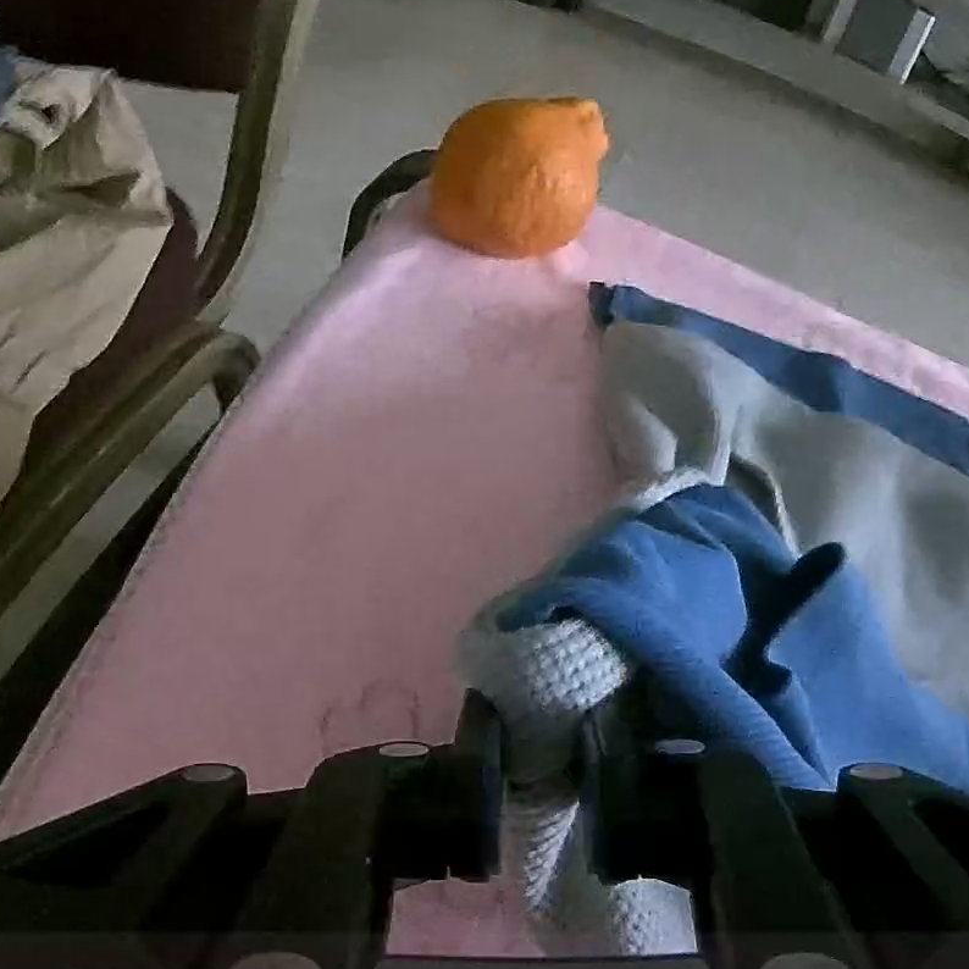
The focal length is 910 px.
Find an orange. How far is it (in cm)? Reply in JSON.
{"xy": [521, 178], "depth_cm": 48.4}
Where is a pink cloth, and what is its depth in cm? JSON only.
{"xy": [393, 416], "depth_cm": 42.0}
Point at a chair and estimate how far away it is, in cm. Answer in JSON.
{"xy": [76, 1], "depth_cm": 39.6}
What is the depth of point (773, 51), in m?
2.131
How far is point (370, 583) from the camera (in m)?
0.354
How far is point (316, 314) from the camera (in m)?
0.454
